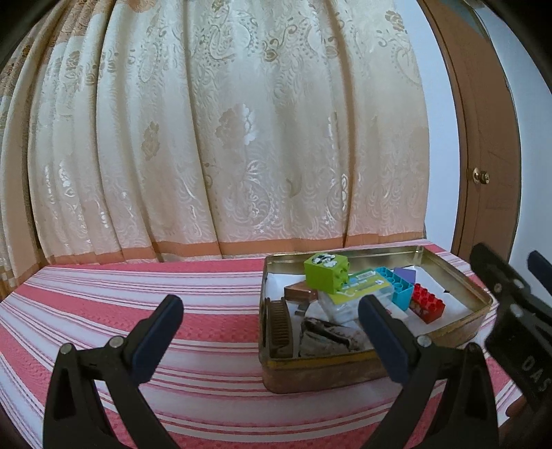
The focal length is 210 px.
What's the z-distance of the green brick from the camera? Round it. The camera is 21 centimetres from the green brick.
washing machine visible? No
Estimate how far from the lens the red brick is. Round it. Close to 20 centimetres.
